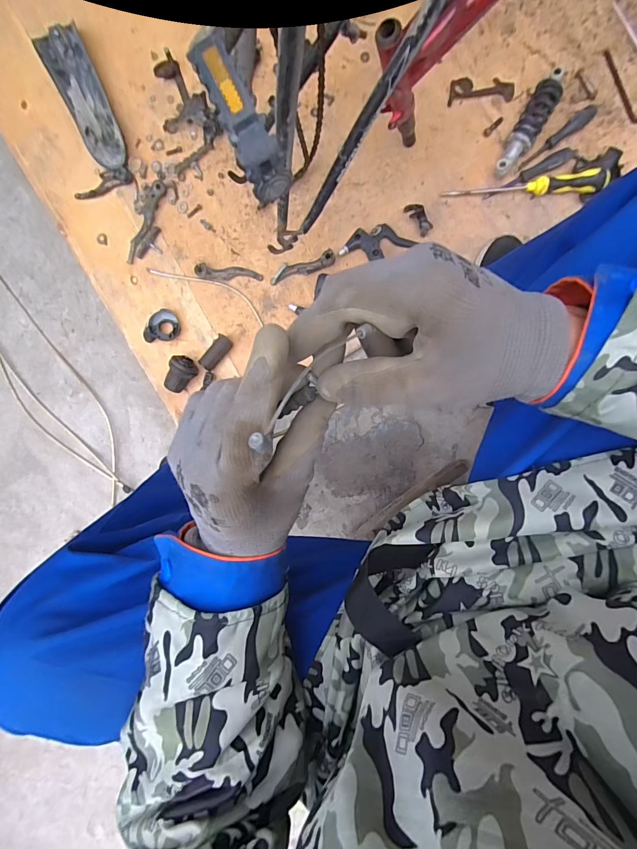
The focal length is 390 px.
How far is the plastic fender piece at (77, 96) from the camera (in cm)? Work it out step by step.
Edges: (50, 27), (121, 169)
Actual span across the line of sight ≈ 29.1 cm
Apparent span = sqrt((121 - 50)^2 + (169 - 27)^2) = 159 px
Distance from the camera = focal length * actual span / apparent span = 390 * 29.1 / 159 = 71.4 cm
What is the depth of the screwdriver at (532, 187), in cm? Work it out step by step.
Edges: (442, 197), (612, 171)
Actual span across the line of sight ≈ 27.9 cm
Apparent span = sqrt((612 - 442)^2 + (197 - 171)^2) = 172 px
Distance from the camera = focal length * actual span / apparent span = 390 * 27.9 / 172 = 63.3 cm
